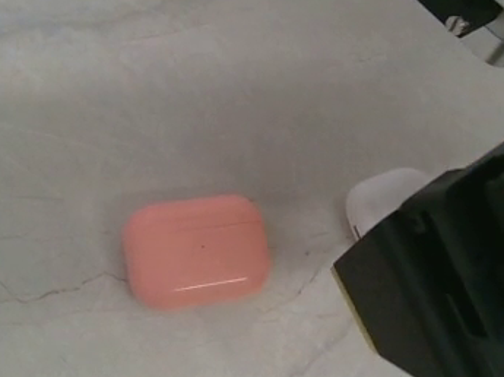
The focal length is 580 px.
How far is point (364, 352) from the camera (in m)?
0.260
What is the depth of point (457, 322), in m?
0.160
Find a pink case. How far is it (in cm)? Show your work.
Pixel: (196, 250)
Opposite edges: (124, 262), (266, 240)
Apparent size = sqrt((266 - 124)**2 + (262 - 240)**2) = 144 px
Actual size ~ 5.9 cm
Depth = focal length * actual size / apparent size = 580 * 5.9 / 144 = 23.8 cm
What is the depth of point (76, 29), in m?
0.266
